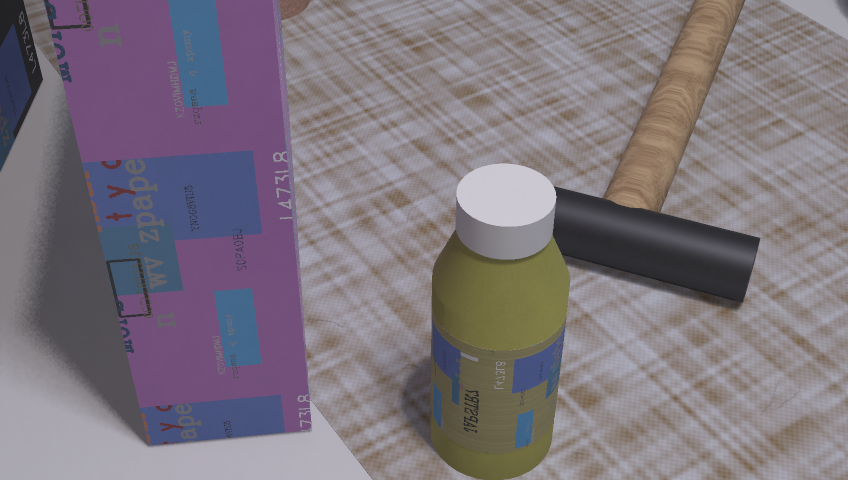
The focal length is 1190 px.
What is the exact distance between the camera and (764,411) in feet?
1.439

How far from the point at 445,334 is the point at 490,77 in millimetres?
252

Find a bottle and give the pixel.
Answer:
(498, 325)

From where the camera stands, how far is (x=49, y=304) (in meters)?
0.480

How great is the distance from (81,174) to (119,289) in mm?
185

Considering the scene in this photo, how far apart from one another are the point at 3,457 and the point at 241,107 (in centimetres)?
17.4

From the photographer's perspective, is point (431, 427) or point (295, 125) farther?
point (295, 125)

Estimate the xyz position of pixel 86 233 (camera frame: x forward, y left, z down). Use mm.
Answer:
(512, 145, -3)

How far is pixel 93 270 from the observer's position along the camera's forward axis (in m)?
0.495

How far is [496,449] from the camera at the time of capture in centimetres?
40.3

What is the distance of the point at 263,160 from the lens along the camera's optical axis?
348 millimetres

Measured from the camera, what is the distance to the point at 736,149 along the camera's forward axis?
1.831 ft

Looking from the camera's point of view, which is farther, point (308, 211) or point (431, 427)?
point (308, 211)

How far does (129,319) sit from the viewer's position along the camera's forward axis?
0.383 metres

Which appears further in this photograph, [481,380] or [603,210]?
[603,210]

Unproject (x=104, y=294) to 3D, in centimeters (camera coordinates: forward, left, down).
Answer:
(48.4, 13.0, 2.2)

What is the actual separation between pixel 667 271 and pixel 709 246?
0.019 m

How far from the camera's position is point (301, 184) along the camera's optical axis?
0.537 metres
